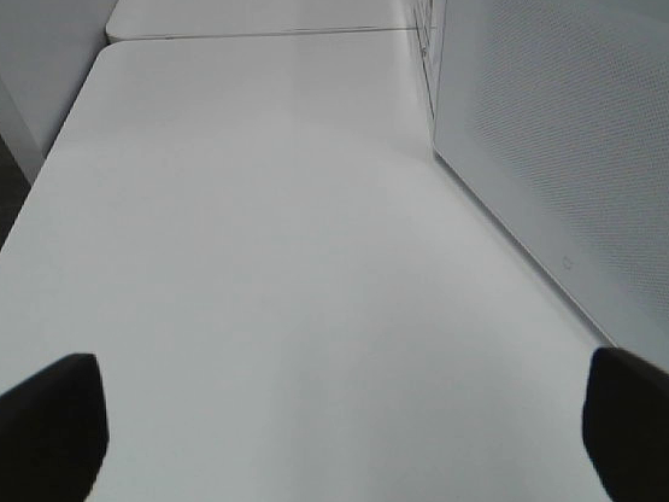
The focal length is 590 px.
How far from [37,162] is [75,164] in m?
0.069

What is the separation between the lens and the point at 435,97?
484mm

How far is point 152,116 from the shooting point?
1.948ft

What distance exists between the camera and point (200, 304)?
43.3cm

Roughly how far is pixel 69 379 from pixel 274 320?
31.2cm

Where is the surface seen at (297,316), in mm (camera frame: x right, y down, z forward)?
(-26, 46, 418)

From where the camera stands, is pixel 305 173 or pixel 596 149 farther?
pixel 305 173

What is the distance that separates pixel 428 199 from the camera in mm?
481

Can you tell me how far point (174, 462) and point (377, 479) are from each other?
120 mm

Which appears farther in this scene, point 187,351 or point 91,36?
point 91,36

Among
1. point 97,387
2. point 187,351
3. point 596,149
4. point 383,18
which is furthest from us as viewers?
point 383,18

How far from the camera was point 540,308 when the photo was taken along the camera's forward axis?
1.322 feet

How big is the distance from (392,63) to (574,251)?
313 mm

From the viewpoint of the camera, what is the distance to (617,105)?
30.3cm

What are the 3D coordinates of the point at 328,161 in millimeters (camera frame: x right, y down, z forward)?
(-5, -79, 524)

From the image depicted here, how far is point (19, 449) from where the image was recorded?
93 mm

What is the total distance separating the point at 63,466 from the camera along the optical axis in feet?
0.346

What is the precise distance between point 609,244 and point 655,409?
0.272 meters

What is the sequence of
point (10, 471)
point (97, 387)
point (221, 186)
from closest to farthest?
point (10, 471)
point (97, 387)
point (221, 186)

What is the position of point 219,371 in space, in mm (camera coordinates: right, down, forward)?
(-75, 79, 395)

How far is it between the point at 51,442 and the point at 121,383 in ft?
1.028

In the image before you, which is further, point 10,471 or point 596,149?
point 596,149

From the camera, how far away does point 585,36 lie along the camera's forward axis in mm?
308
